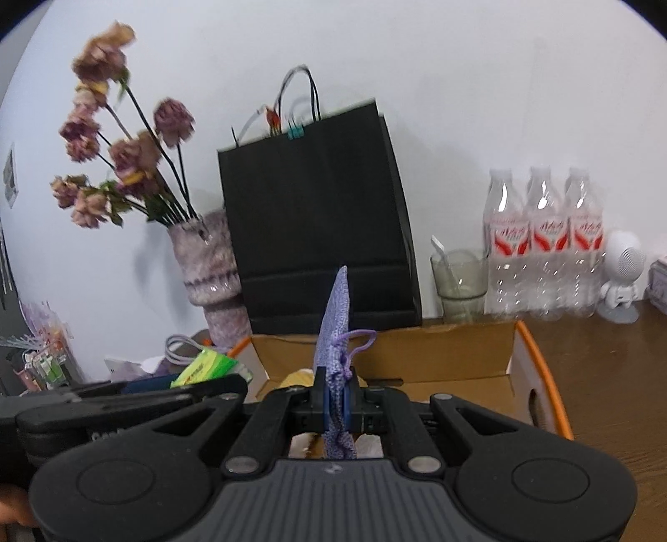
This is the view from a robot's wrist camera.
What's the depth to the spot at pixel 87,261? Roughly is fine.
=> 82 centimeters
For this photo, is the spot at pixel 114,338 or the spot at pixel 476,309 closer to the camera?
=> the spot at pixel 476,309
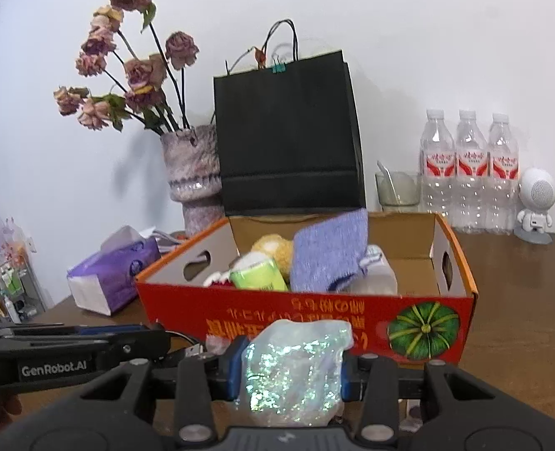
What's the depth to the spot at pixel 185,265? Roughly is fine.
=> 40 centimeters
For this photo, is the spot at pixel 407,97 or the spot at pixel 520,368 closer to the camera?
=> the spot at pixel 520,368
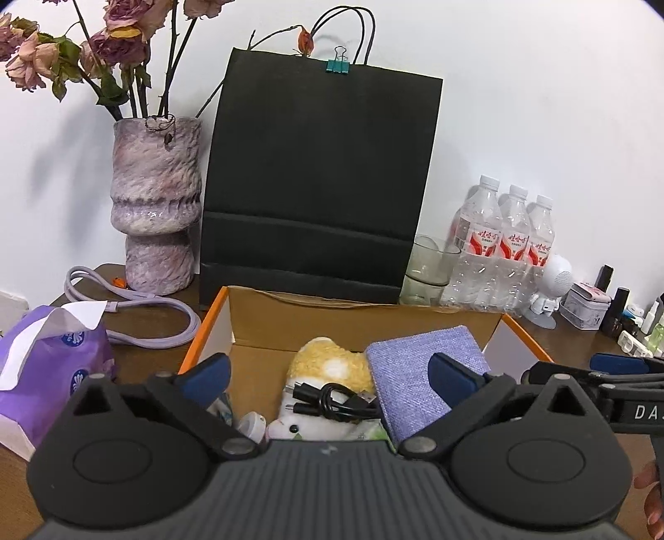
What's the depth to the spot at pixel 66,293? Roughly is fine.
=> 32 centimeters
